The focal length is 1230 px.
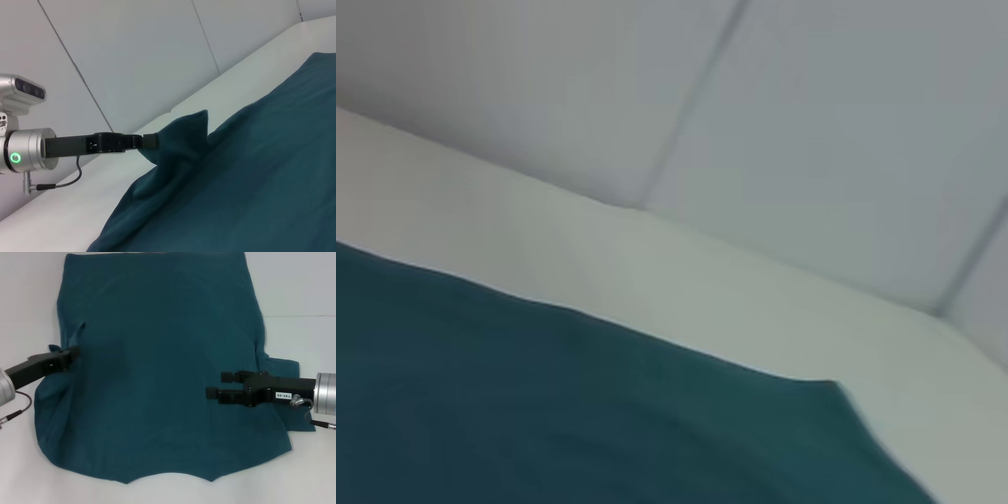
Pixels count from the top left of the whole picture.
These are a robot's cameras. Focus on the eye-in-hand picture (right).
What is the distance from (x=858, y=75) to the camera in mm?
1083

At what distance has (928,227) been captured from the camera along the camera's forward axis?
1.200m

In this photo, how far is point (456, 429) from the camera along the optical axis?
514 mm

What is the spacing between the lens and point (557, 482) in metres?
0.513

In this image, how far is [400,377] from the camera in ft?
1.753

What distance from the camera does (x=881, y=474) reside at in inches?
28.16

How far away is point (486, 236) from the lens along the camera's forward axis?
78.1 cm

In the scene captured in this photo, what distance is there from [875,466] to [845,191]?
45.1cm

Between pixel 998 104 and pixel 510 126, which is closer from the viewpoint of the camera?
pixel 510 126

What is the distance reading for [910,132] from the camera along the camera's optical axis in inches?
44.73

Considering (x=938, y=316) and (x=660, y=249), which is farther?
(x=938, y=316)

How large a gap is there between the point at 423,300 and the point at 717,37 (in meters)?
0.461

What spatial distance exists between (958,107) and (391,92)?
52.3cm

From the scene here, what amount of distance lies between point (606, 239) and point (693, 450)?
32.2 centimetres

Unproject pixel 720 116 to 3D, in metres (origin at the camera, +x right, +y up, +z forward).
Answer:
(0.040, 0.113, 1.040)

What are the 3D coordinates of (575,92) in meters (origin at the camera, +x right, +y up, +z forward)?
(-0.075, 0.125, 0.975)

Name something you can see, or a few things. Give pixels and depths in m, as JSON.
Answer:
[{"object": "pale panelled wall", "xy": [879, 29], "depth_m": 1.071}]

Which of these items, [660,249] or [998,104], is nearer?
[660,249]
